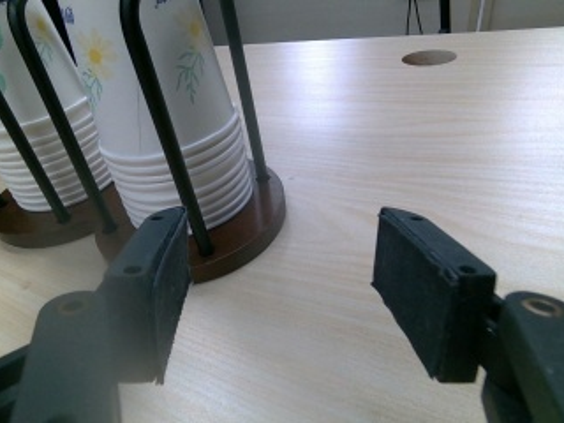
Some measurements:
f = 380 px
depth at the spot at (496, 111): 27.8 cm
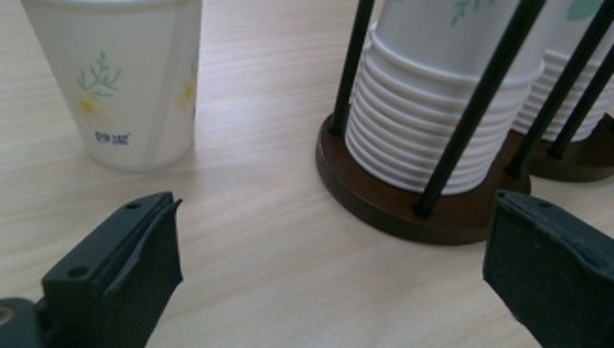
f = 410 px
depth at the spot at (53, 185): 17.5 cm
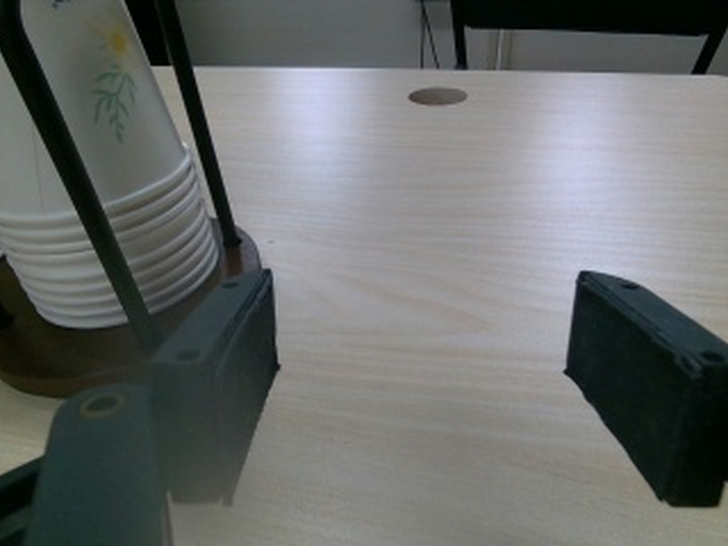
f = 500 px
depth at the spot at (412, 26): 142.1 cm
